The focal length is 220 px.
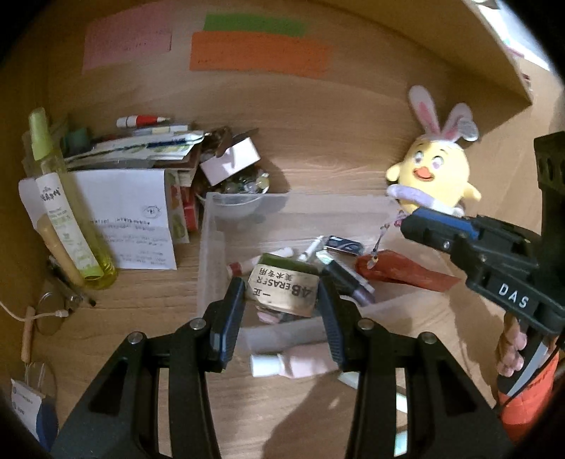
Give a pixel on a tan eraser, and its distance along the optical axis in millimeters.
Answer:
[283, 290], 118 millimeters

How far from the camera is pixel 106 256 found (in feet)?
0.665

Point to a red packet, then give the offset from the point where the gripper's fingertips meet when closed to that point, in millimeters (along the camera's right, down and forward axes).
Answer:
(406,272), offset (139, 14, 79)

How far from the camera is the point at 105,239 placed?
7.73 inches

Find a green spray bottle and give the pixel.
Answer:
(60, 198)

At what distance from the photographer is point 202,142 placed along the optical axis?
281mm

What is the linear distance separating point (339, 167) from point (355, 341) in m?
0.380

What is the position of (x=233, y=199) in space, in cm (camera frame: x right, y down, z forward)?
(-5.6, -3.4, 24.5)

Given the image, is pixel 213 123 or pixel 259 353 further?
pixel 213 123

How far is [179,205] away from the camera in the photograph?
24.3cm

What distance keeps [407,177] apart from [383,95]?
16.7cm

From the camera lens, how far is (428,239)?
12.3 centimetres

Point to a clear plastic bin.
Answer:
(212, 247)

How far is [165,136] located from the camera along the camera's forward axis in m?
0.200

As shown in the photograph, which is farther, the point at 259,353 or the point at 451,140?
the point at 451,140

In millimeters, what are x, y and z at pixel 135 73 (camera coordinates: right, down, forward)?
(-207, -220, 193)

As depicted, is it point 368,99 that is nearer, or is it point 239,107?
point 239,107

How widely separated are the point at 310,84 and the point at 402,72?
19.6cm

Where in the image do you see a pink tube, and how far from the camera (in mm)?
(293, 364), 170 mm

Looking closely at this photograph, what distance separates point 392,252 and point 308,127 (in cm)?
23.7

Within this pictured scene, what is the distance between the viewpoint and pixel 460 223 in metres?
0.118

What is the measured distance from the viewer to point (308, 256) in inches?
10.41
